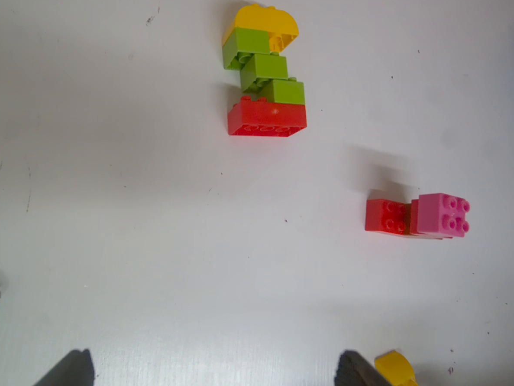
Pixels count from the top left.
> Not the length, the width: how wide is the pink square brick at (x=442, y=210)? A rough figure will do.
4 centimetres
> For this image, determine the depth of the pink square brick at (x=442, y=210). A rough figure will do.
27 centimetres
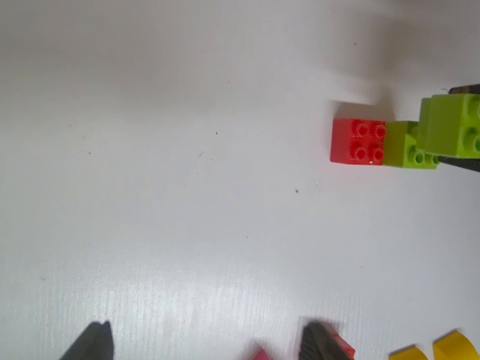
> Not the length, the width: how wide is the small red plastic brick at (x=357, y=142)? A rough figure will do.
4 centimetres
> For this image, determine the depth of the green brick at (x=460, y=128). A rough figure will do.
20 centimetres
